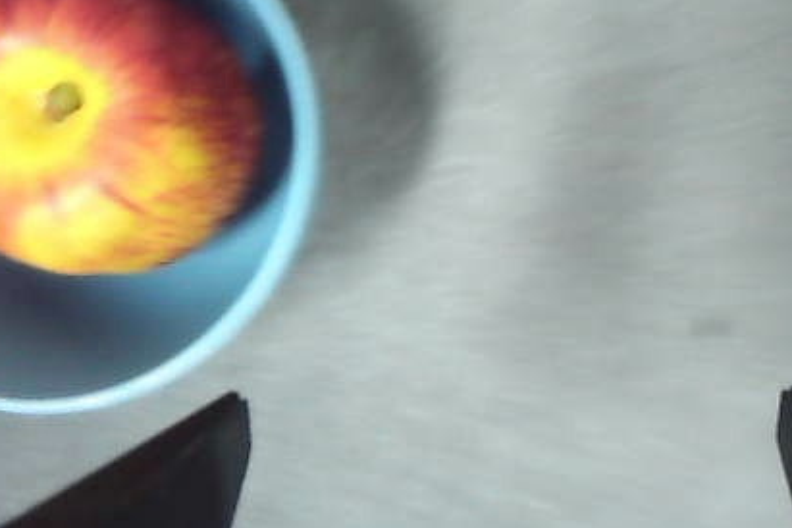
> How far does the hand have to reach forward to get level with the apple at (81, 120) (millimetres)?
76
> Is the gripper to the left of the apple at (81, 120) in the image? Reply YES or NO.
NO
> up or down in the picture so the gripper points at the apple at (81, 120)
up
